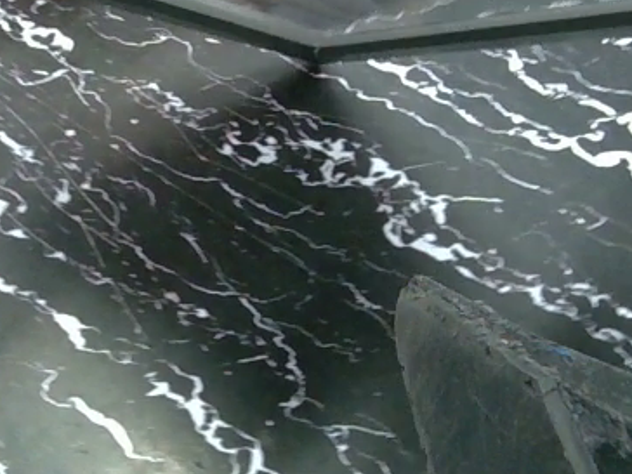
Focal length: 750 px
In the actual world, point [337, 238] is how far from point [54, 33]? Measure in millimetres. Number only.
284

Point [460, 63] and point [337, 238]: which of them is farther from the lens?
point [460, 63]

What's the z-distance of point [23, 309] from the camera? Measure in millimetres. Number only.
467

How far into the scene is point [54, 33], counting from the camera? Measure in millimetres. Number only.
580

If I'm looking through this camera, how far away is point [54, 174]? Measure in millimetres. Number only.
518

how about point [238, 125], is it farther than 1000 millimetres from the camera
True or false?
false

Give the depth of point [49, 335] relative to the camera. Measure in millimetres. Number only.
462

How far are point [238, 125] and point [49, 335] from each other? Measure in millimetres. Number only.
211

